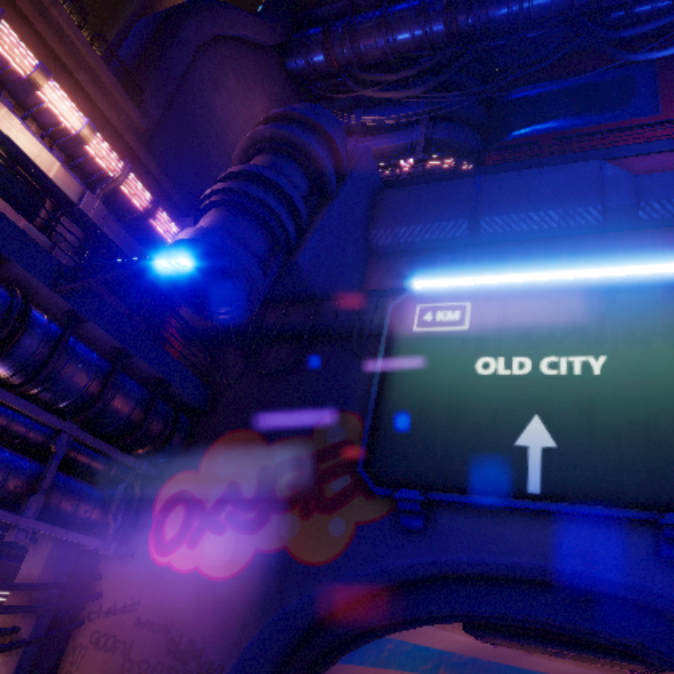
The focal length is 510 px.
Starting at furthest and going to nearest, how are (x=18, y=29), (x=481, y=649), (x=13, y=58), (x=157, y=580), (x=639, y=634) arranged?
(x=481, y=649), (x=18, y=29), (x=13, y=58), (x=157, y=580), (x=639, y=634)

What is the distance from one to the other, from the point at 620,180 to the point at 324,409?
38.6ft

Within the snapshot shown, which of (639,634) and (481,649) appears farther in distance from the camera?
(481,649)

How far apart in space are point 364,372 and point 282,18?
102ft

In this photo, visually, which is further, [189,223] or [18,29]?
[189,223]

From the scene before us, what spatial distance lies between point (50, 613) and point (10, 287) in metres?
7.74

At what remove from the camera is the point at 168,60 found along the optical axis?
2538 centimetres

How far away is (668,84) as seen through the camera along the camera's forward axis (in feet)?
100

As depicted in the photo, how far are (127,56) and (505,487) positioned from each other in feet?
82.7

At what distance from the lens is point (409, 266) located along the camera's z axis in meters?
18.3

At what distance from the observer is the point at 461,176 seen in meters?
19.7

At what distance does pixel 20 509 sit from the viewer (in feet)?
35.4

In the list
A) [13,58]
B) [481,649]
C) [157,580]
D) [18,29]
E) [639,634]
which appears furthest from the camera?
[481,649]

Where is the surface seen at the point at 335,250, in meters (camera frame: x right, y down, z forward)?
(-0.02, -2.63, 16.46)

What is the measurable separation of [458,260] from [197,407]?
983 cm

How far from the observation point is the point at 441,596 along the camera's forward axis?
40.7ft

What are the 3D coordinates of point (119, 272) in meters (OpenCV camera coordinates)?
(-4.30, -1.21, 10.48)

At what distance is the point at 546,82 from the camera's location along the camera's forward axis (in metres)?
34.7

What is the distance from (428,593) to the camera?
41.2 ft

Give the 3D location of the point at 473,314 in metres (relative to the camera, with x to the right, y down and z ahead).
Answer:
(3.47, -0.51, 13.00)

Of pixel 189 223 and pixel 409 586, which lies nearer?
pixel 409 586

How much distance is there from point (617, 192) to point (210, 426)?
14.3 metres

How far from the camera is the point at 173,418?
1421 cm
